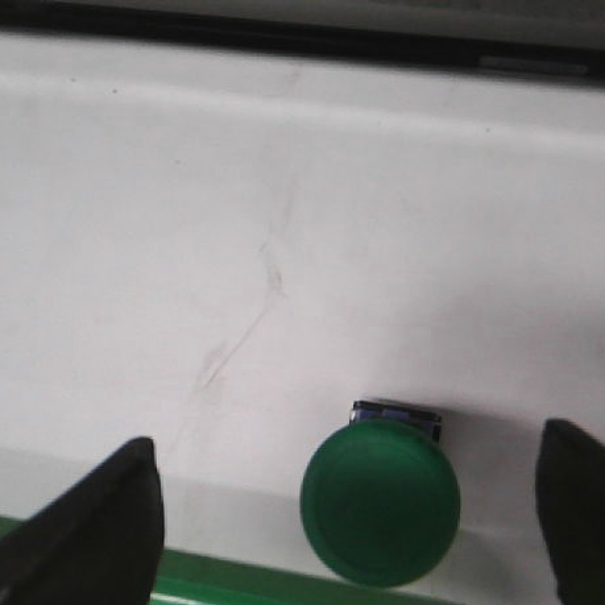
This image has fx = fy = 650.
Q1. how wide would u say the green button near (x=380, y=497) is
Answer in inches.
A1. 1.5 inches

